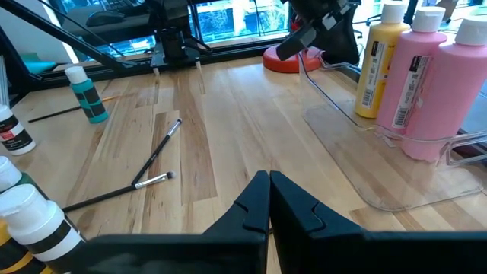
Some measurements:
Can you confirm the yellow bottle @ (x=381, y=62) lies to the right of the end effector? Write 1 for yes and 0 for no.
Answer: 1
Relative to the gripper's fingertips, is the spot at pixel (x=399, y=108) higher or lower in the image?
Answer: higher
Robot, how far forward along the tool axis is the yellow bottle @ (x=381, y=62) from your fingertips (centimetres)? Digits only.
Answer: 26.0
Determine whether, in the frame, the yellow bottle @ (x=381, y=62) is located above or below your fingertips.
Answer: above
